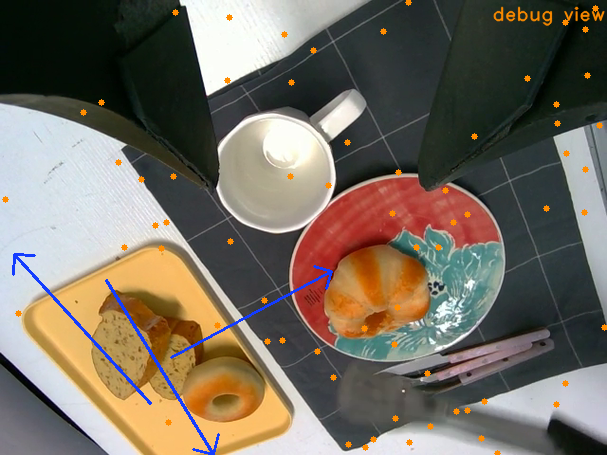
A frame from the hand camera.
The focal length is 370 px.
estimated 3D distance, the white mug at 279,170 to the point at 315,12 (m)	0.136
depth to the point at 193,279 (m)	0.401
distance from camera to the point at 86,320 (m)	0.438
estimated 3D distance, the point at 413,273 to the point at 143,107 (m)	0.315
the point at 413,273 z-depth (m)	0.359
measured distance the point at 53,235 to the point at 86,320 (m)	0.111
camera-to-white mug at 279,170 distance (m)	0.340
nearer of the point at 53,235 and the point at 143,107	point at 143,107
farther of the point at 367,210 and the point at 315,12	point at 367,210
